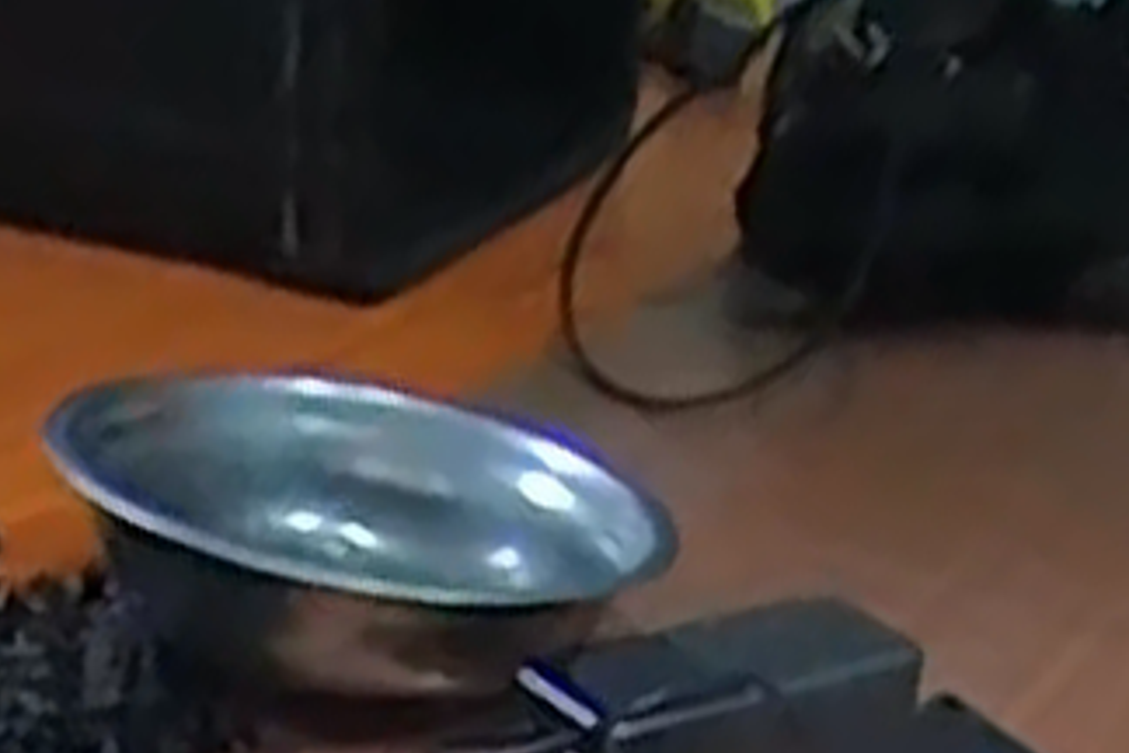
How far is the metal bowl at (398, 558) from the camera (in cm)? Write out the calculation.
Endpoints: (41, 442), (679, 546)
Physical span ≈ 21.9 cm
Span in pixels = √((679 − 41)² + (546 − 442)²) = 646 px
Focal length ≈ 2470 px
Depth = focal length × physical span ÷ span in pixels = 2470 × 21.9 ÷ 646 = 83.7 cm
